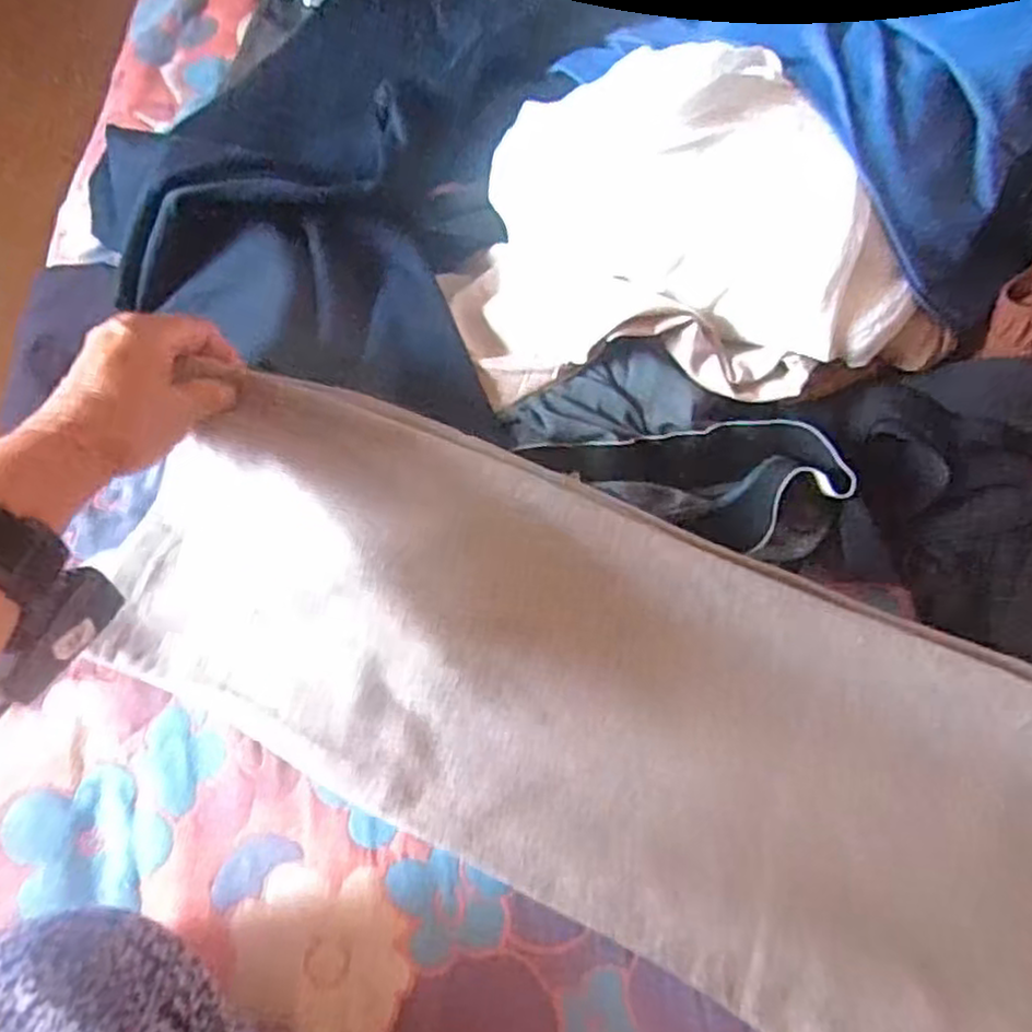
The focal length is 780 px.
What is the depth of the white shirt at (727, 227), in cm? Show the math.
Edges: (460, 334), (952, 337)
True size ≈ 32.0 cm
Size in the image = sqrt((952 - 460)^2 + (337 - 334)^2) = 492 px
Distance from the camera = focal length * true size / size in the image = 780 * 32.0 / 492 = 50.7 cm
